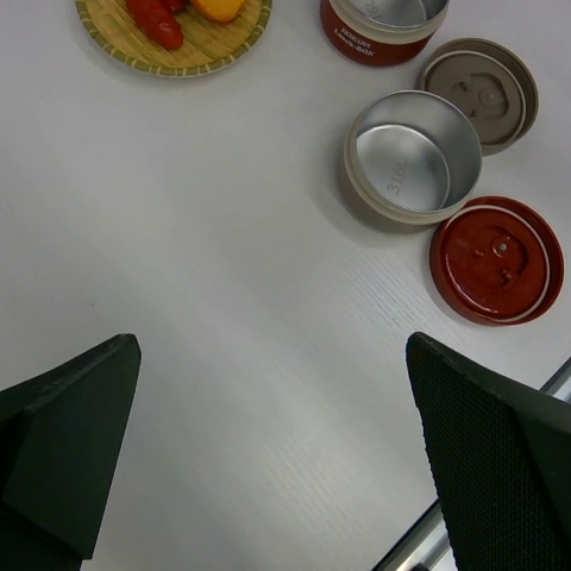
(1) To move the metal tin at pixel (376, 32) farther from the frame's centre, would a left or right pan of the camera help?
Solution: left
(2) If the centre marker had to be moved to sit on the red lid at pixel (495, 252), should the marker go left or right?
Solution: right
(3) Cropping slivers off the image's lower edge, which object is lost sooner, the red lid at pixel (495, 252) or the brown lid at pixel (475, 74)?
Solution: the red lid
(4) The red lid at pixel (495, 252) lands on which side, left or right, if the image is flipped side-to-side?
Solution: left
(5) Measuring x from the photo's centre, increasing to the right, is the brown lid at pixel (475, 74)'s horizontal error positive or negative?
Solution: positive
